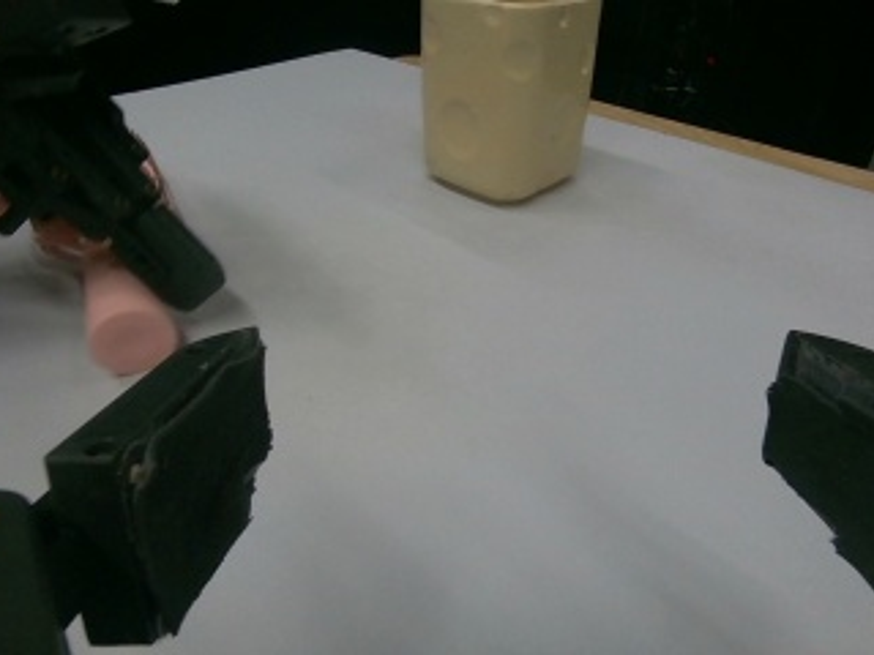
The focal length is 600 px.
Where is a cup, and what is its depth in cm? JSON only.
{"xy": [506, 91], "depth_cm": 31.0}
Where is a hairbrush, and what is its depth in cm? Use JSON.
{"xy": [132, 320], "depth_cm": 22.7}
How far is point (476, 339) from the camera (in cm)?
25.4
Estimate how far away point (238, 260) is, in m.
0.30
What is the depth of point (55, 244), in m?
0.25
